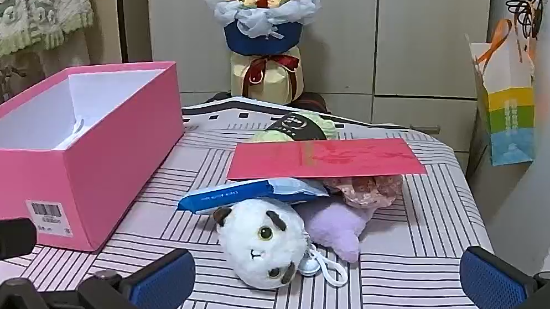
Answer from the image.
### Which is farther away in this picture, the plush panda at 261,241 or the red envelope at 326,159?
the red envelope

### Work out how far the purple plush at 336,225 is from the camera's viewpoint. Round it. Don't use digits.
fourteen inches

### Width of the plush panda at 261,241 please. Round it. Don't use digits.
three inches

